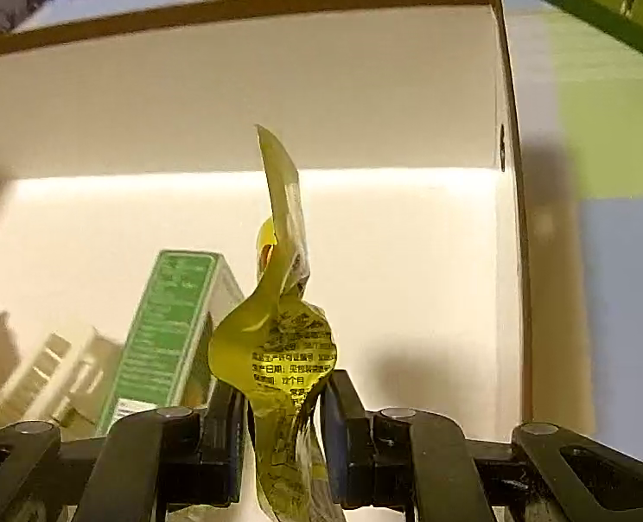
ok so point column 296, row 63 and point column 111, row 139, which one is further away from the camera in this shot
point column 111, row 139
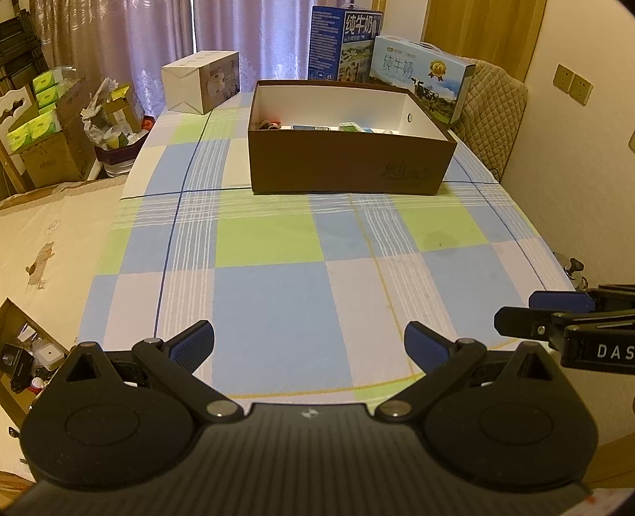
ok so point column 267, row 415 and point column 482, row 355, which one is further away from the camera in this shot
point column 482, row 355
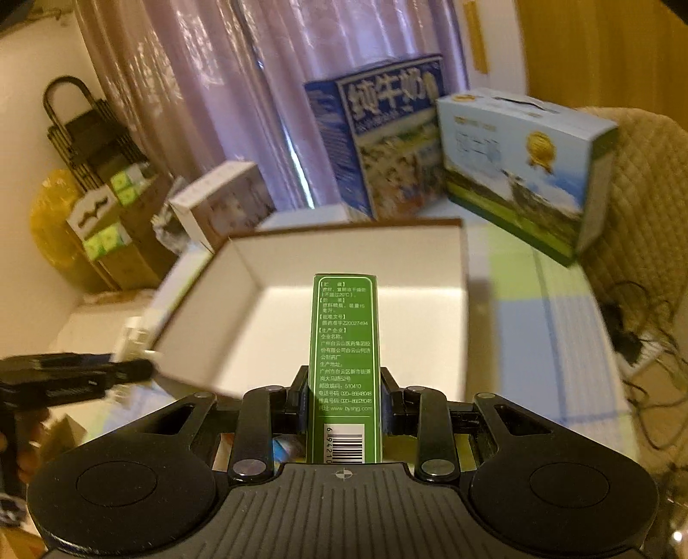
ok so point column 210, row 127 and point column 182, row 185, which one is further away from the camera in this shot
point column 210, row 127
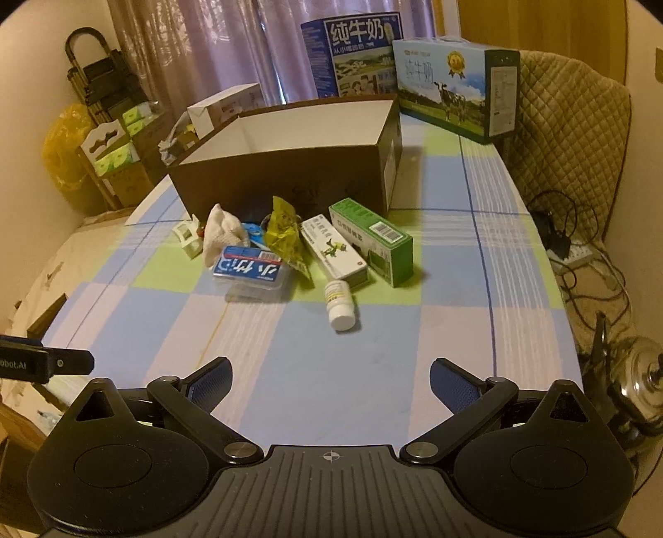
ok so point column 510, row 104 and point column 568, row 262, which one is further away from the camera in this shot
point column 568, row 262
